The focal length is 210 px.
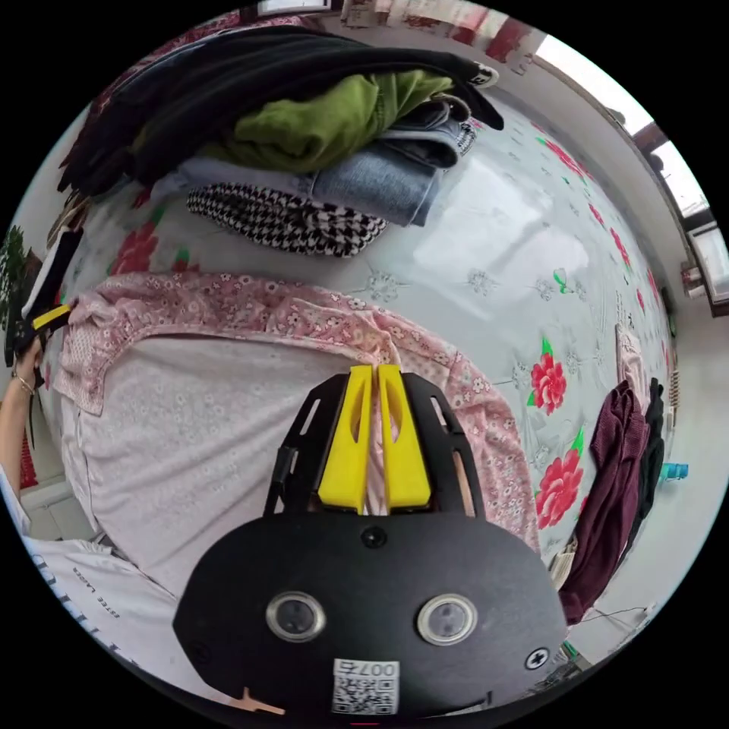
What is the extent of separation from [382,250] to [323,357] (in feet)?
0.36

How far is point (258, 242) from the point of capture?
0.16 meters

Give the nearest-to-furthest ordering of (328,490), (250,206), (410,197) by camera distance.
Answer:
(328,490) → (410,197) → (250,206)

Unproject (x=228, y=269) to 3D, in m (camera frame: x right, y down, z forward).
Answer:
(-0.129, -0.097, 0.166)

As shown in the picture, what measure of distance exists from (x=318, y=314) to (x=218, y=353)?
0.317 ft

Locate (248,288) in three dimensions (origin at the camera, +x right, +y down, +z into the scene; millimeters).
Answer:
(-100, -71, 160)

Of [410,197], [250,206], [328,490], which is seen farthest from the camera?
[250,206]

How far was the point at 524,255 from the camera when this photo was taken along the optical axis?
194 mm

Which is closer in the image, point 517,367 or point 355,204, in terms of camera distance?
point 355,204

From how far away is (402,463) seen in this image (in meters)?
0.07

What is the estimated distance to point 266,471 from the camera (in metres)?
0.17

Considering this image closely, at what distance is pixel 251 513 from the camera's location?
0.533 feet

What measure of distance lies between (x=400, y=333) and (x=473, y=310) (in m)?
0.09

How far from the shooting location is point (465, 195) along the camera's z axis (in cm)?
19.0

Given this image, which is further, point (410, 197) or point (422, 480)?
point (410, 197)

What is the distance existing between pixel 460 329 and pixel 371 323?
0.09 m

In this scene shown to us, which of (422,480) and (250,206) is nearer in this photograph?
(422,480)

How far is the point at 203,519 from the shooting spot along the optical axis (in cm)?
15.7

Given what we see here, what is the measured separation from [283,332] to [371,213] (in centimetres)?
10.8

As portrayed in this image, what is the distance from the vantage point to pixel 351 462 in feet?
0.23

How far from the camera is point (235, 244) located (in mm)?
166

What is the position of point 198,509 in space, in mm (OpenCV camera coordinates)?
(-176, 145, 156)

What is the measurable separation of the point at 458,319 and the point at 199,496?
31.0 cm
